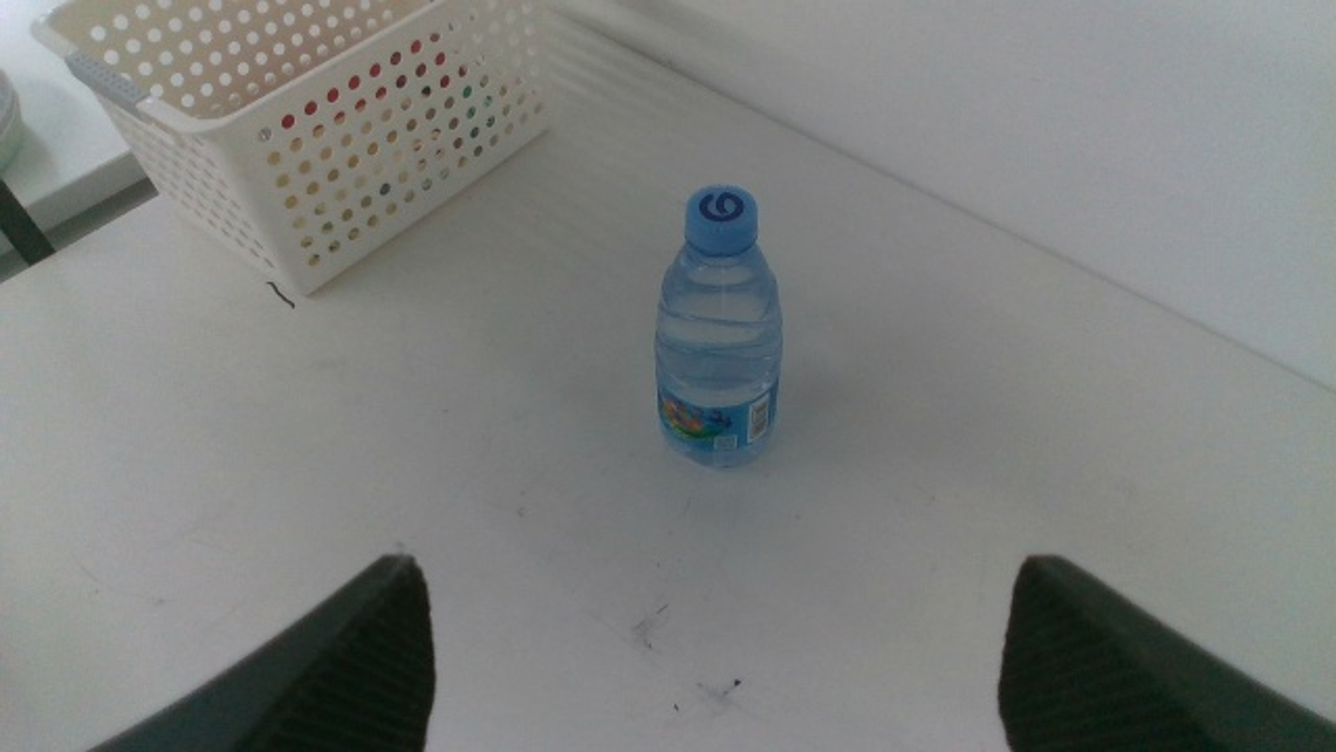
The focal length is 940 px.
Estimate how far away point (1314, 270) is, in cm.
52.5
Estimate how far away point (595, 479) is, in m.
0.524
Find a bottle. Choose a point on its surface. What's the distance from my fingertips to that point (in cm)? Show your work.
Where the fingertips would meet: pixel (721, 627), depth ~ 11.9 cm
Bottle: pixel (721, 337), depth ~ 44.0 cm
Ahead = object depth - fingertip depth = 44.0 - 11.9 = 32.1 cm
Right of the fingertips ~ 1.8 cm
Down from the fingertips ~ -4.9 cm
Total distance = sqrt(ahead**2 + right**2 + down**2) = sqrt(32.1**2 + 1.8**2 + (-4.9)**2) = 32.5 cm
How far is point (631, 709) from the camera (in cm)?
44.3
